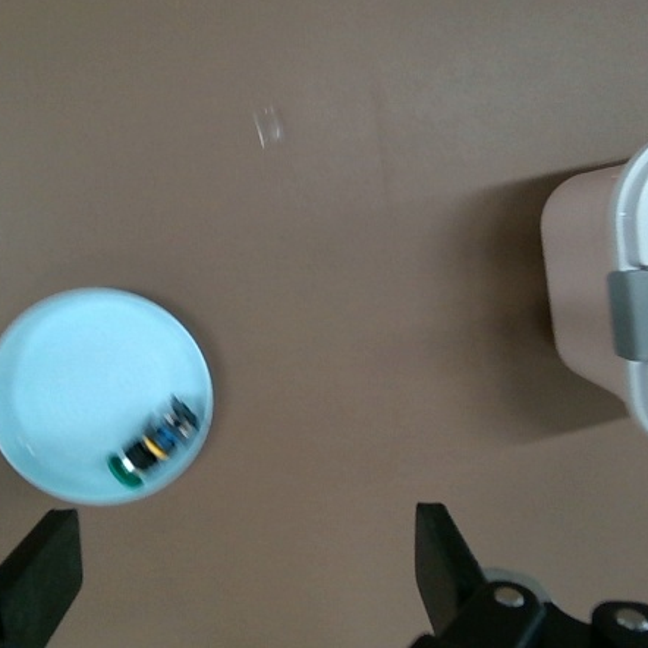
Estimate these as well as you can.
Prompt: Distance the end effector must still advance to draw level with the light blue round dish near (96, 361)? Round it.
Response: Measured along the approach axis, the fingertips are short of the light blue round dish near (96, 361) by 33 centimetres.

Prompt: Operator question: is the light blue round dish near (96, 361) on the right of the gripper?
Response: no

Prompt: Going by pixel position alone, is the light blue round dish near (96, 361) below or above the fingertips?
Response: The light blue round dish near (96, 361) appears above the fingertips in the image.

